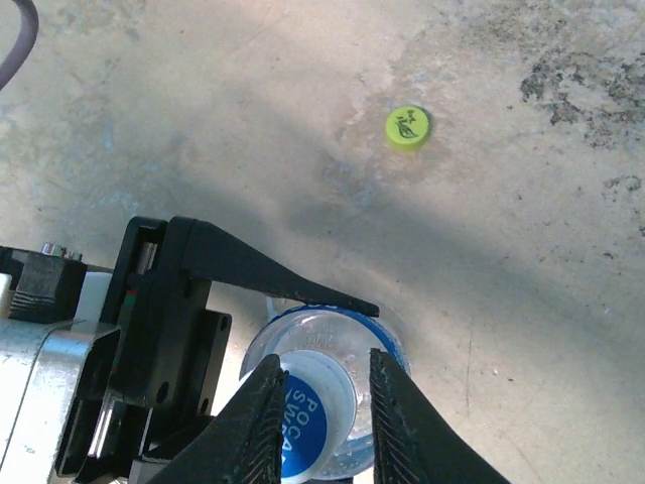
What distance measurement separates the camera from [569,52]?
10.67 inches

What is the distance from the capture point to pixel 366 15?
0.308 metres

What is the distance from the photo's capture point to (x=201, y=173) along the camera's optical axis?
30.6 centimetres

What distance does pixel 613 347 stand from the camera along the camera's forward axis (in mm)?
229

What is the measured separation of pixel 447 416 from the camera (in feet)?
0.779

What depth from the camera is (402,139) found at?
26.9 centimetres

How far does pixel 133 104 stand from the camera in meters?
0.333

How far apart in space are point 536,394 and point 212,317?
192 millimetres

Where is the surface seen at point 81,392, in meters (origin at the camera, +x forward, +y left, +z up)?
(0.091, 0.056, -0.035)

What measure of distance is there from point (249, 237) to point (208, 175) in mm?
62

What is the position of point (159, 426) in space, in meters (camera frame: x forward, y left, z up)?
(0.159, 0.066, -0.076)

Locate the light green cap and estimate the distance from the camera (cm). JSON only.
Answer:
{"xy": [407, 128], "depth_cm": 27.0}

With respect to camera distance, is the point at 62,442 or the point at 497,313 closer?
the point at 62,442

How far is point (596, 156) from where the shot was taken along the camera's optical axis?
25.3cm

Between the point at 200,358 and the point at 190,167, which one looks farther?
the point at 190,167

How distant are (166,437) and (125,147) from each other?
0.810ft

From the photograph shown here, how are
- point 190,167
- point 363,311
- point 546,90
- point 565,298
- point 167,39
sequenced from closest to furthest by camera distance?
point 363,311 → point 565,298 → point 546,90 → point 190,167 → point 167,39

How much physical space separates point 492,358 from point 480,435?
0.045 metres
